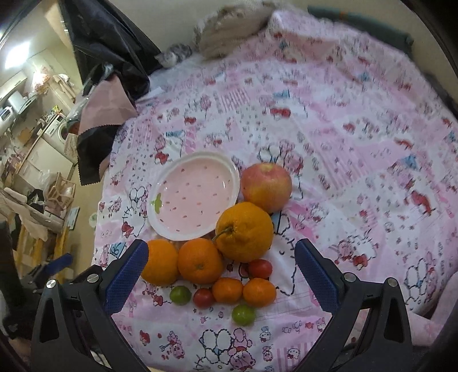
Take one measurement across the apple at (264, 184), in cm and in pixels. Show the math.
Actual size: about 8.4 cm
Endpoints: (241, 172), (289, 197)
Size in the image = sqrt((289 - 241)^2 + (197 - 172)^2) = 54 px
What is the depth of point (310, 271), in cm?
8.4
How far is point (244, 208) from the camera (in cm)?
22.4
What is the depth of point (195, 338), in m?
0.20
